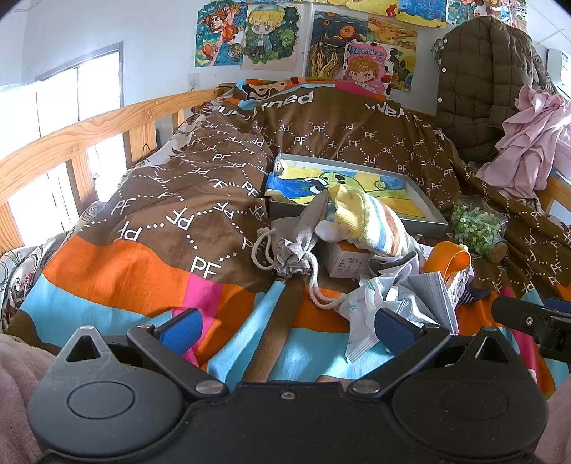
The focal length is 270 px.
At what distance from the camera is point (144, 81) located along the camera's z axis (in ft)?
3.643

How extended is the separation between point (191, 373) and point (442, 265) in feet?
1.080

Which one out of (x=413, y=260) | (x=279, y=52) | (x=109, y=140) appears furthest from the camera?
(x=279, y=52)

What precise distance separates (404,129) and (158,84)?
1.243m

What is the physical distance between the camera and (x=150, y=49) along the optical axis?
1.000 meters

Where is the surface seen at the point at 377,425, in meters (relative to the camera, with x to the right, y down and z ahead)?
(0.019, 0.039, 0.046)

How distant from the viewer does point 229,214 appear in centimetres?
37.5

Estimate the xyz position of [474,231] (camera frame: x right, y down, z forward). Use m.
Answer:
(0.376, -0.030, 0.447)

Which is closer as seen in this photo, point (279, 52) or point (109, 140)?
point (109, 140)

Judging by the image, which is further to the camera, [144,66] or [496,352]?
[144,66]

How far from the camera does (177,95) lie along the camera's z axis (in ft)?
2.163

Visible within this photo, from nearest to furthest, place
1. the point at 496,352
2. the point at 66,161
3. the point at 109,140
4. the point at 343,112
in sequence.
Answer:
1. the point at 496,352
2. the point at 66,161
3. the point at 109,140
4. the point at 343,112

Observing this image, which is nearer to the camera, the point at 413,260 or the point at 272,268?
the point at 413,260

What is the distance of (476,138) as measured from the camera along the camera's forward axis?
0.740 metres

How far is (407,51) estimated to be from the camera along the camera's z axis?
953 millimetres

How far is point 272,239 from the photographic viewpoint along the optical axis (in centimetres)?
35.7

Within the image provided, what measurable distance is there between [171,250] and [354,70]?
122.3cm

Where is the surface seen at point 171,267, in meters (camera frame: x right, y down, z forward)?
(-0.129, 0.024, 0.274)

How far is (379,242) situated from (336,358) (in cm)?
15.1

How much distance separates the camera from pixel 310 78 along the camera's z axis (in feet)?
3.528

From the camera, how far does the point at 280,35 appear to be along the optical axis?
978 mm

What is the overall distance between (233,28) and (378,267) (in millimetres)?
1314

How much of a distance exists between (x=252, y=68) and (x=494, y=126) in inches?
42.83
